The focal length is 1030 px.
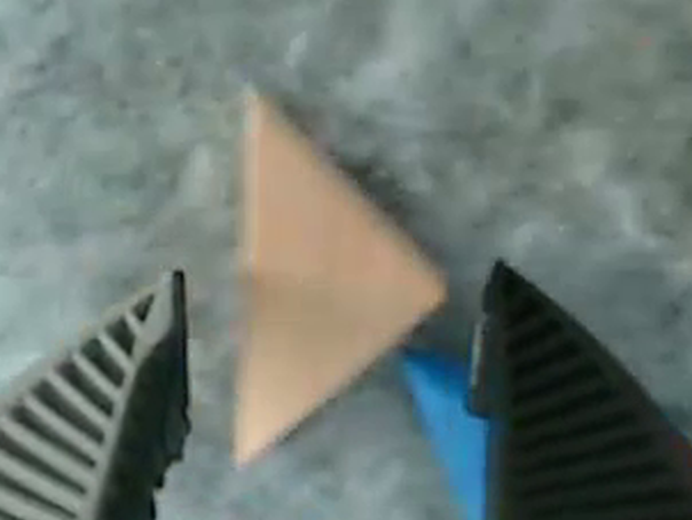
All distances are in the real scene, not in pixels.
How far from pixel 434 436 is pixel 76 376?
5.2 cm

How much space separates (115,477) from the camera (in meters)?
0.094

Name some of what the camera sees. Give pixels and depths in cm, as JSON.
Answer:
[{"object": "tan triangle", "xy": [308, 246], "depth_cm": 12.4}]

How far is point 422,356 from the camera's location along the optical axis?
0.137 meters

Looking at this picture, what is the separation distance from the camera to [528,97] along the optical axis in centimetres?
12.6

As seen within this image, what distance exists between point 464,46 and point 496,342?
1.42 inches

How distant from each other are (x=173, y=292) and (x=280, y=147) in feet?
0.069

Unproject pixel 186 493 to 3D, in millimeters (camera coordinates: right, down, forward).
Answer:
(-21, 31, 142)

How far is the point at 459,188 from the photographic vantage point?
0.129 m

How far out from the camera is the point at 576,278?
5.28 inches

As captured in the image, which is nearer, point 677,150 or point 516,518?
point 516,518

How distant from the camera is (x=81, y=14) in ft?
0.396

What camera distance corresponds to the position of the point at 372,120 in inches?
4.97

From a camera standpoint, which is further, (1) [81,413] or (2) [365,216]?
(2) [365,216]

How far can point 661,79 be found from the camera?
0.126m

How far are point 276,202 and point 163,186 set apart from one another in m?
0.016

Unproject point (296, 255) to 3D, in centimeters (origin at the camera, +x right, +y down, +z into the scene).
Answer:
(-0.6, -0.1, 12.4)
